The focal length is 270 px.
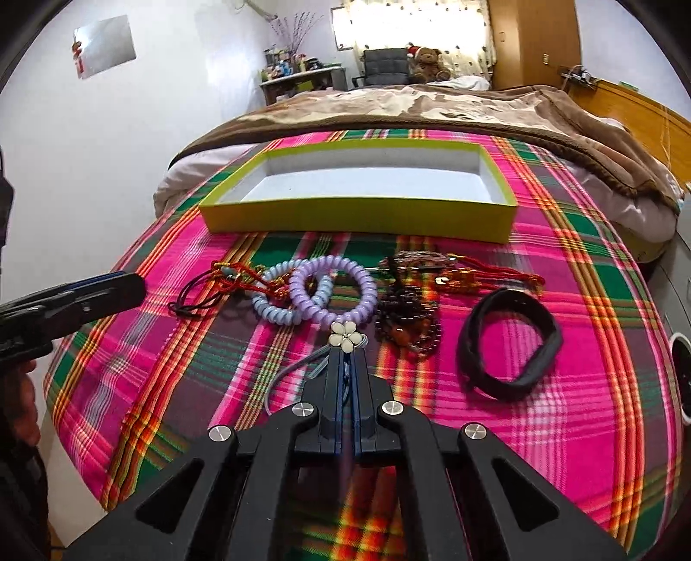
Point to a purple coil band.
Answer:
[333,287]

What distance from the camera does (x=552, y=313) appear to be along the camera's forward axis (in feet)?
0.419

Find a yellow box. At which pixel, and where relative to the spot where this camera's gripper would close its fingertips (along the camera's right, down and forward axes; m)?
[359, 221], offset (0.010, -0.088, 0.066)

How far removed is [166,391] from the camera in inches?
5.05

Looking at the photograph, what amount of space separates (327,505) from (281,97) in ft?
9.273

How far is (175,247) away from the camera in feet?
0.797

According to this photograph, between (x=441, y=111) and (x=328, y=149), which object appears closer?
(x=328, y=149)

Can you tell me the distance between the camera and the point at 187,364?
0.466ft

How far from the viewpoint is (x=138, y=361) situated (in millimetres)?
147

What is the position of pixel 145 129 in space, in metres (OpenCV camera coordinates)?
(-1.156, -0.936, 1.007)

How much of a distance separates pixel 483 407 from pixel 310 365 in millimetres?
90

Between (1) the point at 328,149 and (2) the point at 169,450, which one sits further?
(1) the point at 328,149

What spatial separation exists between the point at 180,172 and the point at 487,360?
2.815 feet

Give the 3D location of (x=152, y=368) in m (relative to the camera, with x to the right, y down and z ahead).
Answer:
(-0.131, 0.054, 0.142)

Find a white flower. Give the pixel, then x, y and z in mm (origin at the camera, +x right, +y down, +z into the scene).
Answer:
(343, 337), at (0, 23, 128)

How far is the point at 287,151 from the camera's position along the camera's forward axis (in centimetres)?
31.1

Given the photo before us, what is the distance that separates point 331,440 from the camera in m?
0.067

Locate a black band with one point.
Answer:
[510, 345]

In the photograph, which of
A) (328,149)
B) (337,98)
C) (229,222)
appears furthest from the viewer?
(337,98)

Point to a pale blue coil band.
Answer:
(270, 302)

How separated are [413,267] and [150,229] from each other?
0.350m

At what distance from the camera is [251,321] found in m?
0.160
